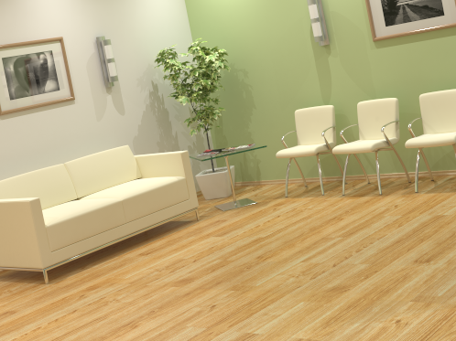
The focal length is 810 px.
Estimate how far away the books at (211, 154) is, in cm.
890.2
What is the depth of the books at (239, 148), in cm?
885.5
